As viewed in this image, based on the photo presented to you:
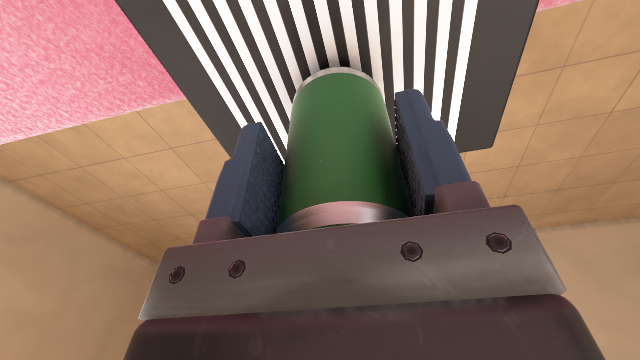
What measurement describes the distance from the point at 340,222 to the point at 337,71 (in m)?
0.093

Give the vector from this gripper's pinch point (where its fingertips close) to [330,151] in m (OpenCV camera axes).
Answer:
(-0.002, 0.008, -0.022)

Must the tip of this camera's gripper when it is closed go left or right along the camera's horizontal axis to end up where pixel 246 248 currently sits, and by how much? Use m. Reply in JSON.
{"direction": "left", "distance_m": 0.026}

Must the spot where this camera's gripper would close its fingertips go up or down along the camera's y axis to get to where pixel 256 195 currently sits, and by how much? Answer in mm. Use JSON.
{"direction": "down", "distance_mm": 26}

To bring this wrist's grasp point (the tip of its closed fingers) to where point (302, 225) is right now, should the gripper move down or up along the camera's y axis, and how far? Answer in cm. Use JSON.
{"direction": "down", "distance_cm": 3.6}

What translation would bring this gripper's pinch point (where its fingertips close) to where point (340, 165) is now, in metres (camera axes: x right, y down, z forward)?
(0.001, 0.014, -0.028)

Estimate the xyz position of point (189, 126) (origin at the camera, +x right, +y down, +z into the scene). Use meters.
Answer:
(-0.630, -0.258, 1.302)

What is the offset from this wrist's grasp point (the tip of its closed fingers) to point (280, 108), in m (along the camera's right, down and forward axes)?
(-0.035, -0.032, 0.065)

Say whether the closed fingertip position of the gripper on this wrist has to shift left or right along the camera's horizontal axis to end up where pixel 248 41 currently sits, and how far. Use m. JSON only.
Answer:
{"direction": "left", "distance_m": 0.049}

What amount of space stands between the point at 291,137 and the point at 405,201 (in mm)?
63

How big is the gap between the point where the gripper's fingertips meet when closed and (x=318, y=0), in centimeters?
7.6

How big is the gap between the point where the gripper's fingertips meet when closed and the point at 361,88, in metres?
0.033

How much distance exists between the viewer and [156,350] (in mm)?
60

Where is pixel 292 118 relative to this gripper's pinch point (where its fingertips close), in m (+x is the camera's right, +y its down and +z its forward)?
(-0.022, -0.014, 0.016)

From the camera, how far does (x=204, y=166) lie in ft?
4.998

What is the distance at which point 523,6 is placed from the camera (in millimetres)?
144

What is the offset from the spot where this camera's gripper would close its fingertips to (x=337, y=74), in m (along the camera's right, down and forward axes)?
(0.003, -0.037, 0.015)

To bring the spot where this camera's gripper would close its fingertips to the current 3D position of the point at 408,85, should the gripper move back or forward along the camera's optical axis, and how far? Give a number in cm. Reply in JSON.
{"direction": "forward", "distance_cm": 5.0}

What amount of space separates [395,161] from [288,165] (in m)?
0.047

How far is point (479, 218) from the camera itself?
0.061 metres
